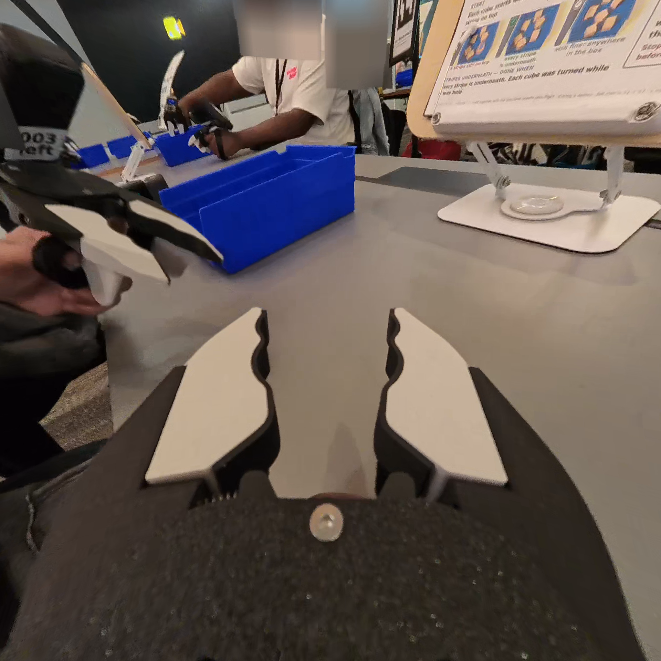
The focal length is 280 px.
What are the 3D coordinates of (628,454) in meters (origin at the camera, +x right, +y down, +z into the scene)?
(0.176, 0.073, 0.164)

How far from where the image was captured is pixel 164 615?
0.039m

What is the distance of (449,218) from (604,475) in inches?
14.45

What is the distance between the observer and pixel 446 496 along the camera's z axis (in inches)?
2.45

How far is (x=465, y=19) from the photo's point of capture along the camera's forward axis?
1.043 feet

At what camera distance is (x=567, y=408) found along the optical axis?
19.1 centimetres

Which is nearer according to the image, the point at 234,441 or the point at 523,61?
the point at 234,441

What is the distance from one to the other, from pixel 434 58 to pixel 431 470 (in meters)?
0.486

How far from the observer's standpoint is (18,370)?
28.8cm

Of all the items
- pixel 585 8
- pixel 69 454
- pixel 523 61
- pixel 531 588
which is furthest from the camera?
pixel 69 454

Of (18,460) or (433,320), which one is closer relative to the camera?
(433,320)

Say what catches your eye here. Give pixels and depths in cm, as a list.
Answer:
- blue bin (272,214): 41.5 cm
- grey desk (465,303): 28.5 cm

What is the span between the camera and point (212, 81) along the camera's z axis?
1311mm

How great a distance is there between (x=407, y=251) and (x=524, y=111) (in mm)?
174

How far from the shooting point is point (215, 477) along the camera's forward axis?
0.200ft

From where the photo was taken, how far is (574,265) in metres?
0.299

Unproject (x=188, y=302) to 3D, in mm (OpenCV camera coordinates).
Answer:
(-200, -39, 390)

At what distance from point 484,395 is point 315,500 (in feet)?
0.186
